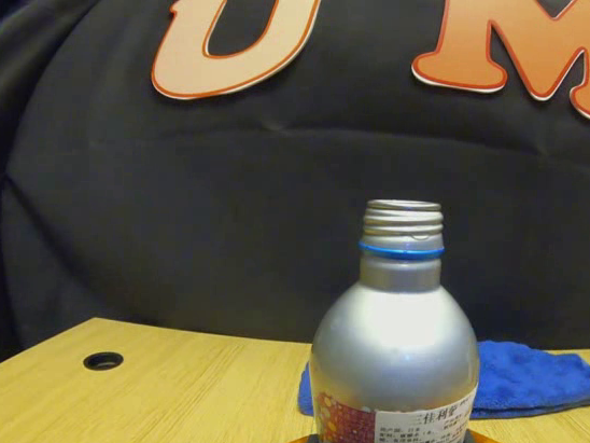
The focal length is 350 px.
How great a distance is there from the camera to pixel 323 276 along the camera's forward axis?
40.8 centimetres

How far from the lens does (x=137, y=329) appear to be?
454 millimetres

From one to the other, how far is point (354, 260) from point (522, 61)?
364 mm

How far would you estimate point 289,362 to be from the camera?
36.6 centimetres

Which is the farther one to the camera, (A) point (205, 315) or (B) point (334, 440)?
(A) point (205, 315)

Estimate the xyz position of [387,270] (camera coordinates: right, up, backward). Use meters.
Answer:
(0.026, -0.015, -0.094)

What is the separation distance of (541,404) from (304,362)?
0.864ft

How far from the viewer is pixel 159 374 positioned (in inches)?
12.66

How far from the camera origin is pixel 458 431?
8.3cm

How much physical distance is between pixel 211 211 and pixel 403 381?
1.253ft

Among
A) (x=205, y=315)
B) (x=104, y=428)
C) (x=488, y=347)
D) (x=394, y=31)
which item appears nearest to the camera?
(x=104, y=428)

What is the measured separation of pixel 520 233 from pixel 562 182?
9.7 cm

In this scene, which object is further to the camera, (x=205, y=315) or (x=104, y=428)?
(x=205, y=315)

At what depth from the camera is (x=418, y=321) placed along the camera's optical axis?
87 mm

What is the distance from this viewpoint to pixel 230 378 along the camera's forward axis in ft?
1.057

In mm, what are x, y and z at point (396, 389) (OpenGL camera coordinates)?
(26, -51, -79)

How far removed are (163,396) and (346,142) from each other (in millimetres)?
358

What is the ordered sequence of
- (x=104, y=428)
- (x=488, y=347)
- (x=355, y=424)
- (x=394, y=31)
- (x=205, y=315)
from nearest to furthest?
(x=355, y=424) < (x=104, y=428) < (x=488, y=347) < (x=394, y=31) < (x=205, y=315)

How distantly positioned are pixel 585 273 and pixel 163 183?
1.933 ft

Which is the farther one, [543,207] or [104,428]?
[543,207]

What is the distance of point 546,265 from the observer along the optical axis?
0.348 m

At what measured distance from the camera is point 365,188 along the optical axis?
38.7cm

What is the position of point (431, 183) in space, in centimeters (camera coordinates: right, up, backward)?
(15.1, 5.3, -37.0)
